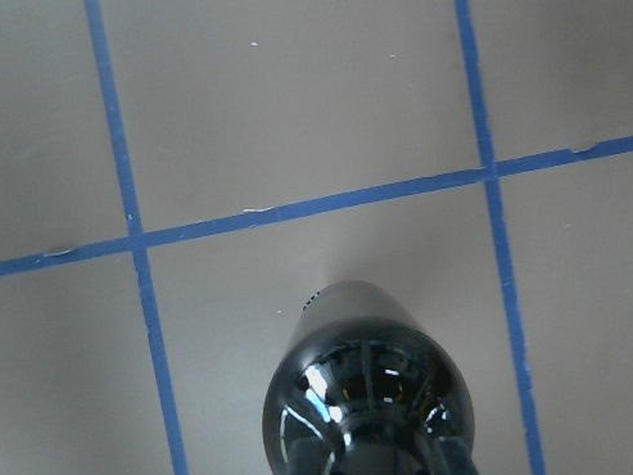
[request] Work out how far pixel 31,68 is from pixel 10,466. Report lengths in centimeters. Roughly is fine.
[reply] 28 centimeters
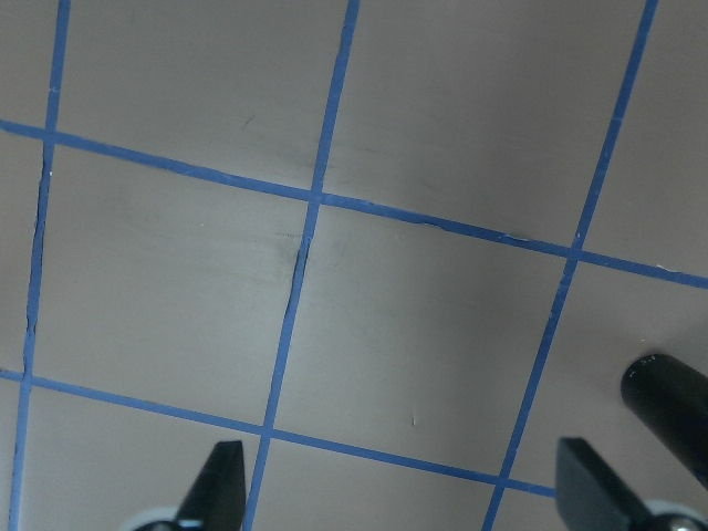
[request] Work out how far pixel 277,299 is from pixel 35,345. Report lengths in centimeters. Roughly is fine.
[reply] 24 centimeters
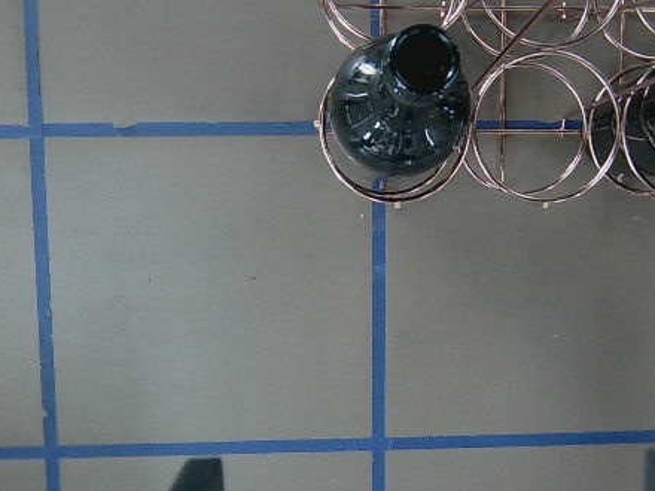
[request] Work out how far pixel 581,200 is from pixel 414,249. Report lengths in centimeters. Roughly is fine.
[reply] 13 centimeters
